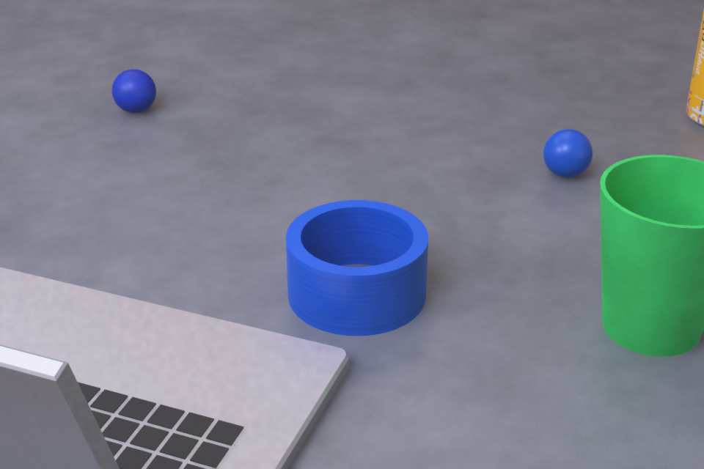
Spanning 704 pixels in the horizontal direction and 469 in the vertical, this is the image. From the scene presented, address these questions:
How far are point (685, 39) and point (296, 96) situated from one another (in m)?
0.43

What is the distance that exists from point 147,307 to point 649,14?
29.16 inches

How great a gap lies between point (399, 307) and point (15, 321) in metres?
0.25

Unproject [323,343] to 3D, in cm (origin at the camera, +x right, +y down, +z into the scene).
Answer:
(-1.8, 7.1, 71.4)

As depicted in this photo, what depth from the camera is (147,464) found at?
60.2 centimetres

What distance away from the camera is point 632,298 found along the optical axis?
2.236ft

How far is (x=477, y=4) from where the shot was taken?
124.7 centimetres

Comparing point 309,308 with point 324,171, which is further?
point 324,171

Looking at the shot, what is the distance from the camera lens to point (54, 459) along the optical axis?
418 mm

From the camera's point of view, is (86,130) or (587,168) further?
(86,130)

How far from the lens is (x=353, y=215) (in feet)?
2.53

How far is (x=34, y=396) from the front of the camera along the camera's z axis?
0.38 metres

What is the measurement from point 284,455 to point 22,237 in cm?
32.5

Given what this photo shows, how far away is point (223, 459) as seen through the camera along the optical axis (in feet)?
1.99

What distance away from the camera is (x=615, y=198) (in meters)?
0.71

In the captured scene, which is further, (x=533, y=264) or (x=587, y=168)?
(x=587, y=168)

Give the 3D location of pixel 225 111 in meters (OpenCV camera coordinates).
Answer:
(-0.116, -0.113, 1.009)

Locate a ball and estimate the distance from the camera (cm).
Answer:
(133, 91), 98.1 cm
